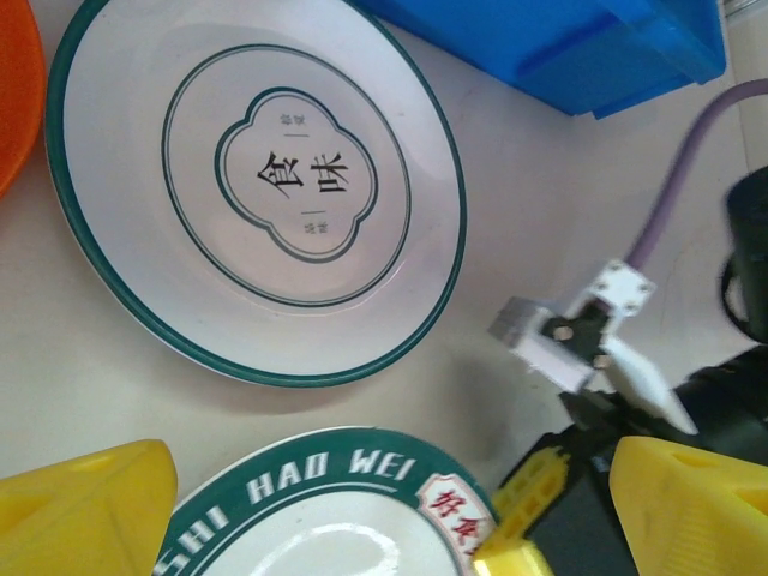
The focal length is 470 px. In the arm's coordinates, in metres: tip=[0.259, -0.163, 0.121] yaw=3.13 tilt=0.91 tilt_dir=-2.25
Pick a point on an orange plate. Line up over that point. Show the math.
Orange plate: pixel (22, 63)
Spot straight below the gripper: (216, 432)
Offset right in the picture ≈ -0.073 m
Offset up in the picture ≈ 0.111 m
Picture right, in the arm's axes = (cos(yaw), sin(yaw)) = (cos(3.13), sin(3.13)) = (-1.000, 0.012)
Picture up, in the arm's axes = (-sin(yaw), cos(yaw)) = (-0.012, -1.000)
Move = offset right · picture right + offset up · picture up = -0.073 · (-1.000, 0.012) + 0.111 · (-0.012, -1.000) = (0.072, -0.112) m
New position = tip + move = (0.259, -0.163) + (0.072, -0.112) = (0.331, -0.275) m
Length of the move = √(0.072² + (-0.112)²) = 0.133 m
Lined up before moving (within 0.02 m)? 0.133 ≥ 0.02, so no
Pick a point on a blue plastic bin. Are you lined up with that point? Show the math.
Blue plastic bin: pixel (601, 57)
Spot straight below the gripper: (216, 432)
Offset right in the picture ≈ 0.190 m
Offset up in the picture ≈ 0.208 m
Picture right, in the arm's axes = (cos(yaw), sin(yaw)) = (cos(3.13), sin(3.13)) = (-1.000, 0.012)
Picture up, in the arm's axes = (-sin(yaw), cos(yaw)) = (-0.012, -1.000)
Move = offset right · picture right + offset up · picture up = 0.190 · (-1.000, 0.012) + 0.208 · (-0.012, -1.000) = (-0.192, -0.206) m
New position = tip + move = (0.259, -0.163) + (-0.192, -0.206) = (0.067, -0.369) m
Length of the move = √((-0.192)² + (-0.206)²) = 0.282 m
Lined up (within 0.02 m)? 0.282 ≥ 0.02, so no
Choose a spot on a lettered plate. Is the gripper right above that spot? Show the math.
Lettered plate: pixel (340, 501)
Spot straight below the gripper: (216, 432)
Offset right in the picture ≈ 0.051 m
Offset up in the picture ≈ -0.029 m
Picture right, in the arm's axes = (cos(yaw), sin(yaw)) = (cos(3.13), sin(3.13)) = (-1.000, 0.012)
Picture up, in the arm's axes = (-sin(yaw), cos(yaw)) = (-0.012, -1.000)
Move = offset right · picture right + offset up · picture up = 0.051 · (-1.000, 0.012) + (-0.029) · (-0.012, -1.000) = (-0.051, 0.030) m
New position = tip + move = (0.259, -0.163) + (-0.051, 0.030) = (0.208, -0.133) m
Length of the move = √((-0.051)² + 0.030²) = 0.059 m
Lined up (within 0.02 m)? 0.059 ≥ 0.02, so no
